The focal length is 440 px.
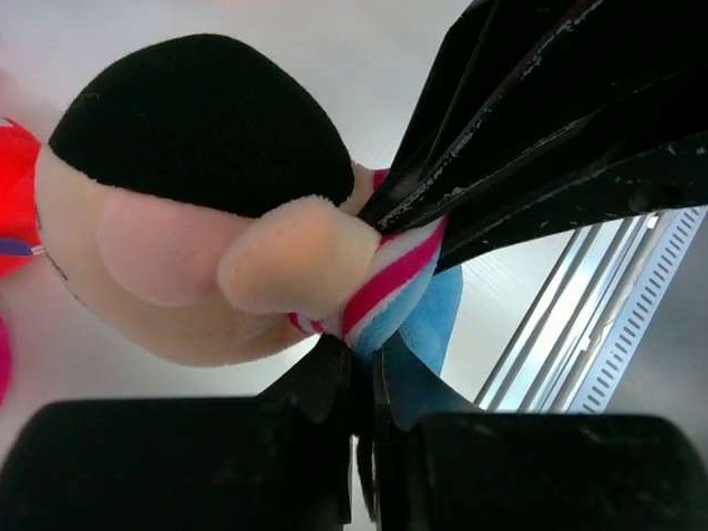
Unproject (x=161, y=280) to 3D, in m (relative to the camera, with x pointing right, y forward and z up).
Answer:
(-0.042, 0.096, -0.003)

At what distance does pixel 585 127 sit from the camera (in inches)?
3.24

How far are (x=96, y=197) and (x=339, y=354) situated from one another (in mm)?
63

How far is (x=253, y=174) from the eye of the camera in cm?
10.8

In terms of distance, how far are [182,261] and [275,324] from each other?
1.22 inches

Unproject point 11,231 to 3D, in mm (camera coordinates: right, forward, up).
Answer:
(-235, 301, 23)

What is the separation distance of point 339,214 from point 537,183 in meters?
0.044

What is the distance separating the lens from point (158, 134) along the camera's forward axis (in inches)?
3.88

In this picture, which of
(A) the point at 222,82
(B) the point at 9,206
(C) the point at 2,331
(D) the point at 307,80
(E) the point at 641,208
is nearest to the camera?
(E) the point at 641,208

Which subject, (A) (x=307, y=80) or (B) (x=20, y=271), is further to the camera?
(A) (x=307, y=80)

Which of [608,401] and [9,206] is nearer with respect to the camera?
[9,206]

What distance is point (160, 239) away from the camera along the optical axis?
94mm

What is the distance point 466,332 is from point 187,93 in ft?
1.263

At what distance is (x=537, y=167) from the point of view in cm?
9.1

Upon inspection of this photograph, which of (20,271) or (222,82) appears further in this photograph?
(20,271)

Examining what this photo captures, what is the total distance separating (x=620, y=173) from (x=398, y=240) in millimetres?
49

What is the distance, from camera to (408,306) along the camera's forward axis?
108mm

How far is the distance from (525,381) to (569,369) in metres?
0.054

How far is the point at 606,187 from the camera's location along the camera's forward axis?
0.286ft

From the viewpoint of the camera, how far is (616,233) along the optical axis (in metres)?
0.488

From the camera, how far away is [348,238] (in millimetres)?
99

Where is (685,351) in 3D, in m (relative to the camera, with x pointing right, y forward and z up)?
(0.382, 0.492, -0.099)

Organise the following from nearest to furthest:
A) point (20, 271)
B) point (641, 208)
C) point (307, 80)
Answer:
point (641, 208), point (20, 271), point (307, 80)
